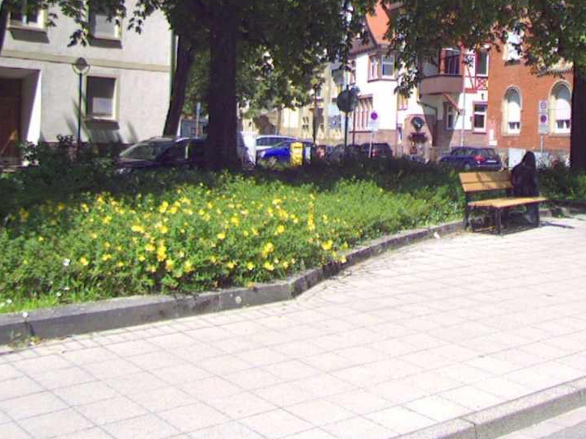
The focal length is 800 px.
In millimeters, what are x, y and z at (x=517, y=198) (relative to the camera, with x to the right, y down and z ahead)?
(3218, -292, 11499)

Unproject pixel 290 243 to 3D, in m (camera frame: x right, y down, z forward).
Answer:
(-0.02, 0.20, 7.21)

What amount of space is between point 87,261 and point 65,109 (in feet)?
80.9

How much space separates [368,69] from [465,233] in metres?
54.9

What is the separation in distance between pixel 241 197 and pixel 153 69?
23.4 meters

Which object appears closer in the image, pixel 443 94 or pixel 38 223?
pixel 38 223

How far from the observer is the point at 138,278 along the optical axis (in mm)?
6200

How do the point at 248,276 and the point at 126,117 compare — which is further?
the point at 126,117

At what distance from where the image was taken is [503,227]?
11277mm

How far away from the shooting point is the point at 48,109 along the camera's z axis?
2881 centimetres

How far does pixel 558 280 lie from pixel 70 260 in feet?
15.4

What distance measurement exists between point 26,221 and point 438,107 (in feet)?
184

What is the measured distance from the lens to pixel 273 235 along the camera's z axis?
7.11 meters

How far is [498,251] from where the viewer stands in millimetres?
9419

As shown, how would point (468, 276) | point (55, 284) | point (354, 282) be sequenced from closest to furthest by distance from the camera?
point (55, 284) < point (354, 282) < point (468, 276)

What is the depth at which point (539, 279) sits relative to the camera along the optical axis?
790 centimetres

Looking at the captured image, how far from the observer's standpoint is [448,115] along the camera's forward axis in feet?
195

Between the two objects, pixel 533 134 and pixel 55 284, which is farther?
pixel 533 134

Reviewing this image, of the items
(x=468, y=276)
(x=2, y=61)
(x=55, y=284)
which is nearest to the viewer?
(x=55, y=284)

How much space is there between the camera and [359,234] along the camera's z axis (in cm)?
912

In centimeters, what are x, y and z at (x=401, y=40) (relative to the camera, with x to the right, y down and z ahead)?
(266, -426, 1955)

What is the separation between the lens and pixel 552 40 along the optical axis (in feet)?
57.5

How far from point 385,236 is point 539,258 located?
1768mm
